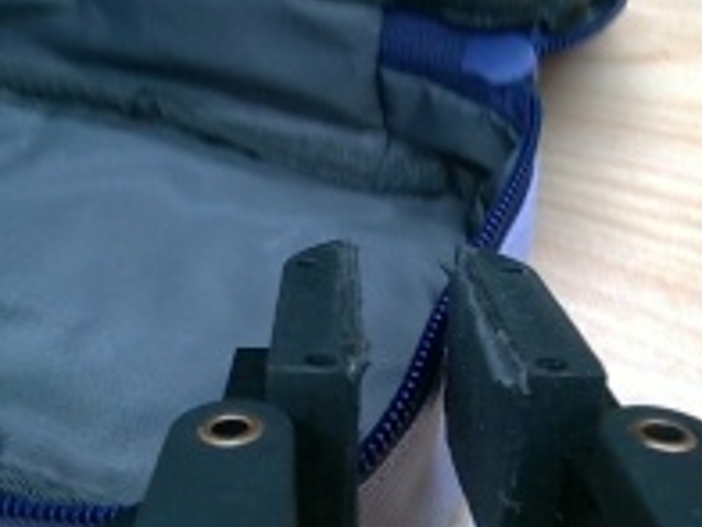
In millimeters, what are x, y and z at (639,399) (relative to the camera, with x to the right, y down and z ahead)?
(53, 25, 143)

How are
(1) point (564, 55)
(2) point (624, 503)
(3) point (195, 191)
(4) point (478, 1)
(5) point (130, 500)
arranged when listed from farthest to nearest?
(1) point (564, 55) → (3) point (195, 191) → (4) point (478, 1) → (5) point (130, 500) → (2) point (624, 503)

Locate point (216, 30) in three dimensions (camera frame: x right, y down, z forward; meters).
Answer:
(-0.029, -0.051, 0.171)

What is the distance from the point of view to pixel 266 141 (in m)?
0.18

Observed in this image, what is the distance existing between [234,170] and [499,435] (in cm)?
11.8

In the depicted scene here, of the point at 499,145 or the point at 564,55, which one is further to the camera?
the point at 564,55

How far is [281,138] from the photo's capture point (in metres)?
0.18

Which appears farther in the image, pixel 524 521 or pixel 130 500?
pixel 130 500

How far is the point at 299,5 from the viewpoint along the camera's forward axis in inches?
6.16

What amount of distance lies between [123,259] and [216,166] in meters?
0.03

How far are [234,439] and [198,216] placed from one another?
0.11 meters

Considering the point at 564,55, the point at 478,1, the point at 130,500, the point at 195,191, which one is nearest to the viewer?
the point at 130,500

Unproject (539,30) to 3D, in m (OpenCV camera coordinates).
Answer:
(0.036, -0.044, 0.149)

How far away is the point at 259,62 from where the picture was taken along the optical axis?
6.72 inches

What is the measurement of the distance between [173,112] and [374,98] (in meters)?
0.05

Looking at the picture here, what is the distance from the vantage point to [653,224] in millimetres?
168

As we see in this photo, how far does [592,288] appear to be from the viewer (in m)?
0.16

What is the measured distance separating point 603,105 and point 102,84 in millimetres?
124

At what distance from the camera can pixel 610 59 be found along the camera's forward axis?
7.99 inches

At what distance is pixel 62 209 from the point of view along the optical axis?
179mm

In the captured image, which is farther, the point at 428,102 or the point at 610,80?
the point at 610,80

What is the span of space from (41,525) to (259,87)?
11.3cm

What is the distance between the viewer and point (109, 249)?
17.1 cm
